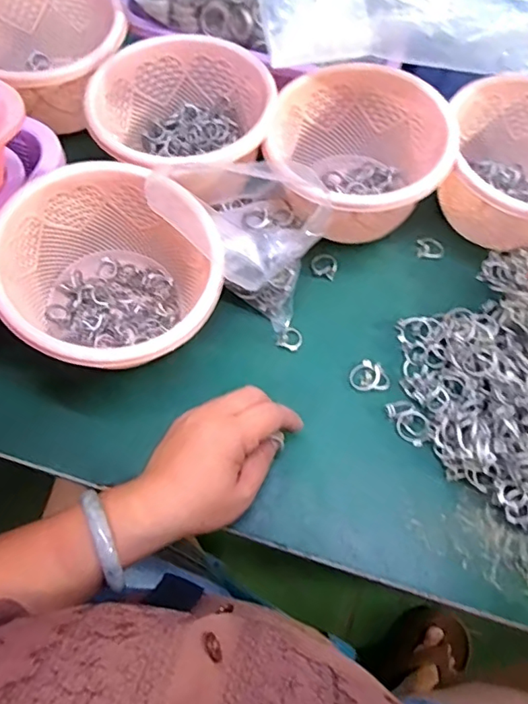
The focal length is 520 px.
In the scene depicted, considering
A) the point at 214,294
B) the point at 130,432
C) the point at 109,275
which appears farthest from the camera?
the point at 109,275

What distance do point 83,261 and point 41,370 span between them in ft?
0.314

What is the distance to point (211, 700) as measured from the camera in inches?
8.45

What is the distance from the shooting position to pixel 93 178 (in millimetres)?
374

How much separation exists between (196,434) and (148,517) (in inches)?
2.30

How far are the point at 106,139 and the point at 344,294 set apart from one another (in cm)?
22.4

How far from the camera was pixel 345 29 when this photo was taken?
37.6 centimetres

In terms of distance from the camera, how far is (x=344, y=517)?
0.374 metres

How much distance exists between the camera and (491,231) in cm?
44.8

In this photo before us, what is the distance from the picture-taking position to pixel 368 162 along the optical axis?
19.24 inches

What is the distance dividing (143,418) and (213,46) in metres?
0.317

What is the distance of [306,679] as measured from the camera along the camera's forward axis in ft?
0.773

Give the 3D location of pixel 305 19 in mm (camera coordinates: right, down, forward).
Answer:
(29, -231, 362)

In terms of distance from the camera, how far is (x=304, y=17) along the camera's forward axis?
1.182ft

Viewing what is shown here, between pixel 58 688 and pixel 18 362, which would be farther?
pixel 18 362

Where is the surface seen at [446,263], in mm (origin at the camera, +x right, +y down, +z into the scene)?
(164, -79, 465)

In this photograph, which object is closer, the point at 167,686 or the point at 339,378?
the point at 167,686

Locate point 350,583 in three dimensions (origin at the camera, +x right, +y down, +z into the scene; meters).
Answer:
(0.169, 0.451, 1.017)

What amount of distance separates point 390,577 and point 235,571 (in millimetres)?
725

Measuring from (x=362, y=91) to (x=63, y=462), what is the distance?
15.36 inches

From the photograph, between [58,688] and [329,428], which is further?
[329,428]

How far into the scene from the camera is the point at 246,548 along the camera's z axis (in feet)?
3.365

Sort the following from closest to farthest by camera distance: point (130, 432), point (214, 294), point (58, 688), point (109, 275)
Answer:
1. point (58, 688)
2. point (214, 294)
3. point (130, 432)
4. point (109, 275)
